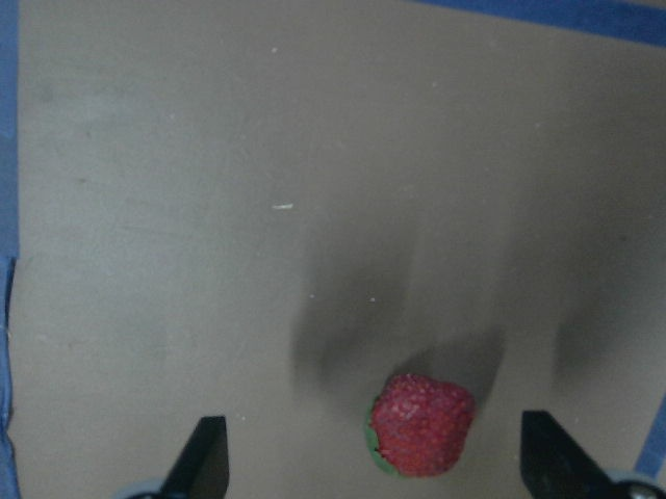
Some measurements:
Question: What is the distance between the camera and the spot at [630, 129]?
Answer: 14.6 cm

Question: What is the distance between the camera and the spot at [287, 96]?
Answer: 14.5 cm

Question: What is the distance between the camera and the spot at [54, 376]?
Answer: 17.3 cm

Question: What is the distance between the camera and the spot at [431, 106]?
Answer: 14.5 cm

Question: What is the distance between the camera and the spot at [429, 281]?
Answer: 16.1 cm

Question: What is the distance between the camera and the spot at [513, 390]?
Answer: 17.3 cm

